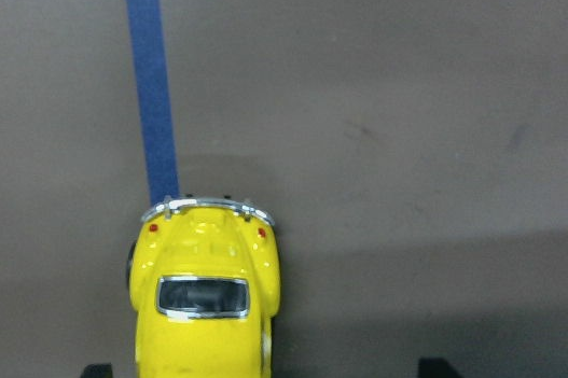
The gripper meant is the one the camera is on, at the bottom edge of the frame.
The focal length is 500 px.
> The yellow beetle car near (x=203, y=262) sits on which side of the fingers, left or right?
left
